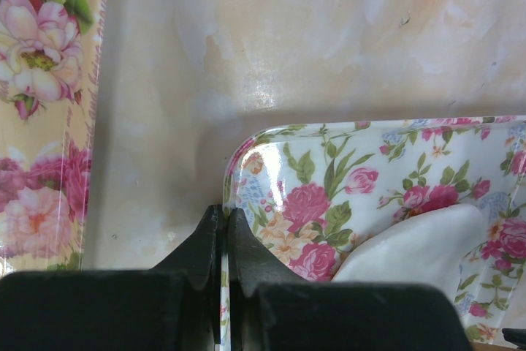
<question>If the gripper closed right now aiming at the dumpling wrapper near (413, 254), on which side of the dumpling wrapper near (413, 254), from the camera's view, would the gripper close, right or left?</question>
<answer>left</answer>
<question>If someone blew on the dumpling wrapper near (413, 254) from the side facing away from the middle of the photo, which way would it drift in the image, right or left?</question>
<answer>left</answer>
